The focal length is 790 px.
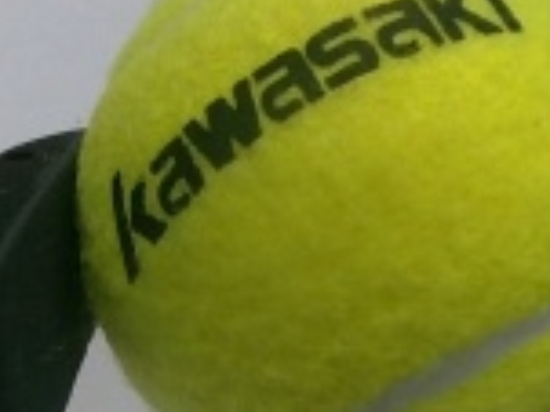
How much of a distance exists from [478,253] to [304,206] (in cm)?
1.4

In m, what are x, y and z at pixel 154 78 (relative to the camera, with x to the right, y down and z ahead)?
(-0.010, -0.011, 0.071)

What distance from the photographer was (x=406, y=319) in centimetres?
6.1

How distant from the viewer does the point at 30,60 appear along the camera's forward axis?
293mm

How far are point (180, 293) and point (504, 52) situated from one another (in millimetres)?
33

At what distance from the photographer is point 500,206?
0.060 m

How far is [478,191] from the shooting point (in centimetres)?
6.0

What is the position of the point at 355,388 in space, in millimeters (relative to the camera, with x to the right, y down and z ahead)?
(7, 15, 63)

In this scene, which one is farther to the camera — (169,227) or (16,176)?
(16,176)

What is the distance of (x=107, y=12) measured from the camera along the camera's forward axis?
312 mm

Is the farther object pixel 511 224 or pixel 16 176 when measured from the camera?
pixel 16 176

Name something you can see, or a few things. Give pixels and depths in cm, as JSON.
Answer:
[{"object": "yellow Kawasaki tennis ball", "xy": [373, 202], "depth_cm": 6.0}]

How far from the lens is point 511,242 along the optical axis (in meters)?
0.061

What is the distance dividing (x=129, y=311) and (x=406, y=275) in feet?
0.085

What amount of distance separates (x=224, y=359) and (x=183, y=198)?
14 mm

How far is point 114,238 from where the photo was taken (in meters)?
0.071

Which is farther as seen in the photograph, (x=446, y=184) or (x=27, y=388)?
(x=27, y=388)

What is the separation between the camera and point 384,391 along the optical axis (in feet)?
0.207
